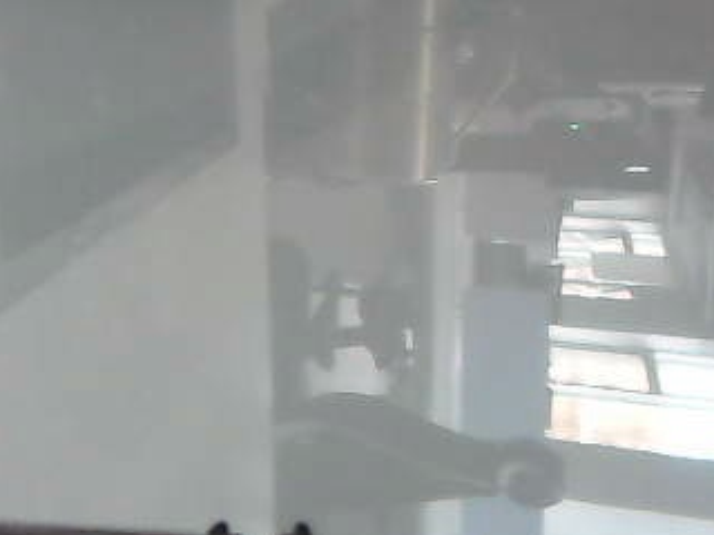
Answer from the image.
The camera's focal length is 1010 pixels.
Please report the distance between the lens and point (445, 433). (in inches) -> The depth is 13.9 in.
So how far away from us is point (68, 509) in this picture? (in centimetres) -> About 39.5 cm.
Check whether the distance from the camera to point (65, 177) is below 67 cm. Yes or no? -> yes
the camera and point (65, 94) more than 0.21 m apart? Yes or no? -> yes
